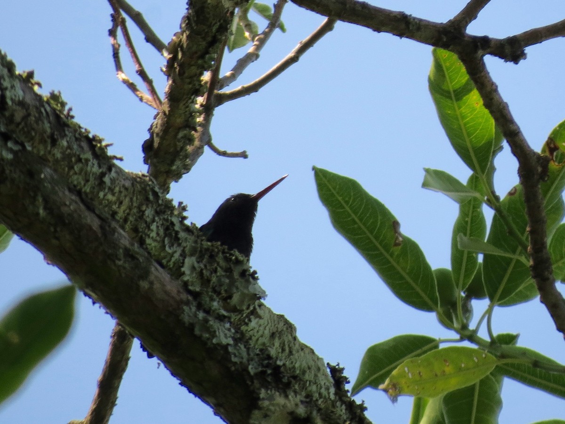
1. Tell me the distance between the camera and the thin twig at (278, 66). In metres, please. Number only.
0.408
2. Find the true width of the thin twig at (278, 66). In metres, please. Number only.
0.004
